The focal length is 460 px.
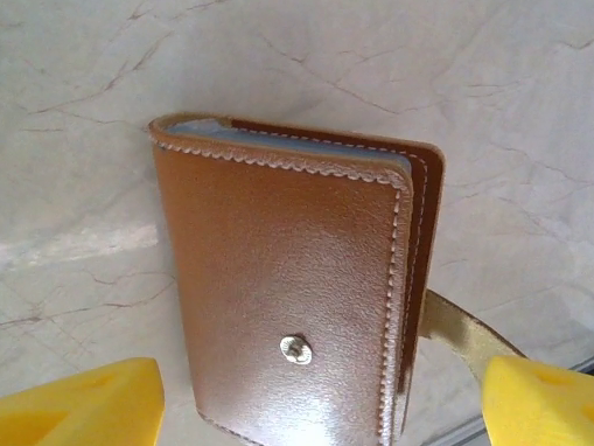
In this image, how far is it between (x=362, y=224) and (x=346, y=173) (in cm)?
1.2

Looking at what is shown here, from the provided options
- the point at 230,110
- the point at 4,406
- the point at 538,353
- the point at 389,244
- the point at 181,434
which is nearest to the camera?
the point at 4,406

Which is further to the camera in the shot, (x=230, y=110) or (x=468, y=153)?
(x=468, y=153)

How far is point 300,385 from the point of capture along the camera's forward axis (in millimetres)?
126

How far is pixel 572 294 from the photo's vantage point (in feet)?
0.988

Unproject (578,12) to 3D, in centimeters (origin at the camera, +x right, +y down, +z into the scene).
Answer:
(12.3, -9.2, 19.0)

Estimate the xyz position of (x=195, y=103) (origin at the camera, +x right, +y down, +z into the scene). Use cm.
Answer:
(-2.9, -3.4, 13.1)

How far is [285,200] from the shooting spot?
10.2 cm

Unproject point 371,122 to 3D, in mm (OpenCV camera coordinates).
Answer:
(27, -36, 163)

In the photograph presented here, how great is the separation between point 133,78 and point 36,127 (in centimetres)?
2.7

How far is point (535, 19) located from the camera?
179 millimetres

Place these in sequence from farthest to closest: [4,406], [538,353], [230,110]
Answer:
[538,353]
[230,110]
[4,406]

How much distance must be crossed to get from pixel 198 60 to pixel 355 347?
0.087 meters

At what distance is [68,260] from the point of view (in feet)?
0.438

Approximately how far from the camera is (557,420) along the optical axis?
0.215ft

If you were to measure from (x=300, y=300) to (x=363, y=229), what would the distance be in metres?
0.028

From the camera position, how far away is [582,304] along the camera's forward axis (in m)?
0.316

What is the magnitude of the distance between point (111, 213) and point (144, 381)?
6.2cm

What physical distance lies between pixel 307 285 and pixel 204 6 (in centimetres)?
7.9

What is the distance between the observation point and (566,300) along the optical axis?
30.0 centimetres

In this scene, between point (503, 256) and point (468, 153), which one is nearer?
point (468, 153)

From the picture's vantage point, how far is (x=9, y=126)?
113 millimetres
